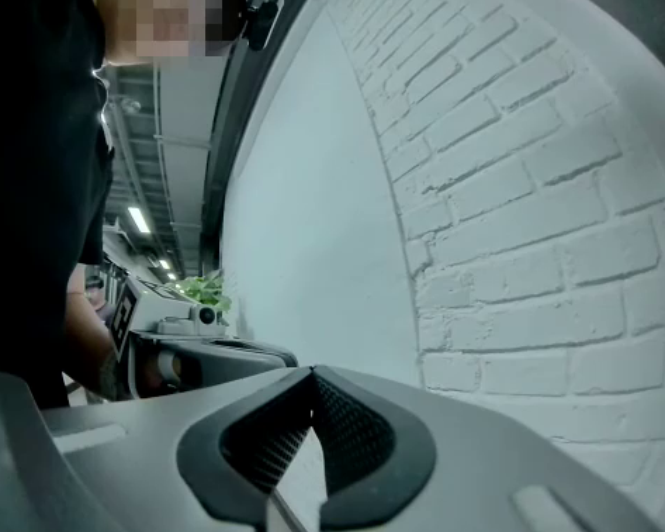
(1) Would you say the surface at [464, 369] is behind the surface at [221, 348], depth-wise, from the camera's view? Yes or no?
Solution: Yes.
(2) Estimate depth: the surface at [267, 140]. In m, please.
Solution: 1.165 m, roughly.
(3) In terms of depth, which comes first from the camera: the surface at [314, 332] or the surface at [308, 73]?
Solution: The nearer one is the surface at [314, 332].
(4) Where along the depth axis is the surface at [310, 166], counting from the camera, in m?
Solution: The camera is 0.686 m from the surface at [310, 166].
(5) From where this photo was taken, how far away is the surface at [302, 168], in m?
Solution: Depth: 0.730 m.
